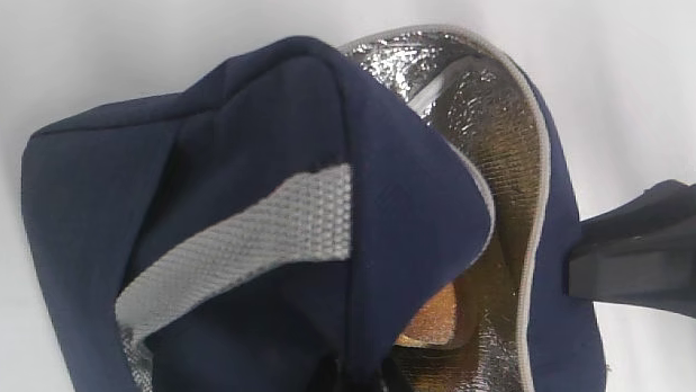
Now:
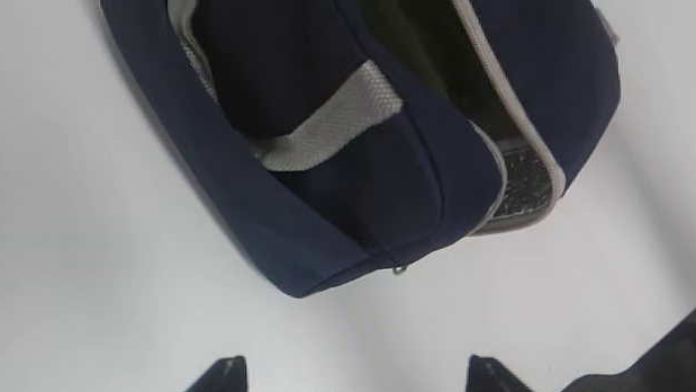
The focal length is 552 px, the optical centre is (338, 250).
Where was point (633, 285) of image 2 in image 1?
out of view
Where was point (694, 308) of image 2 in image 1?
out of view
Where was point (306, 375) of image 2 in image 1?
out of view
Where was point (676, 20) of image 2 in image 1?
out of view
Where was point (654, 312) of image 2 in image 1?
out of view
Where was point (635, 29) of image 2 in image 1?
out of view
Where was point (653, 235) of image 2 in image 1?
out of view
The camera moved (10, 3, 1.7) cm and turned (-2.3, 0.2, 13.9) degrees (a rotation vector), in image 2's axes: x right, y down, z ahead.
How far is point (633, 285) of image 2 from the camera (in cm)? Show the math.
Same point in image 1: out of view, so can't triangulate
Depth ≈ 53.8 cm
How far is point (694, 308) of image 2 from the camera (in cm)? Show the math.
Same point in image 1: out of view, so can't triangulate
Depth ≈ 56.8 cm
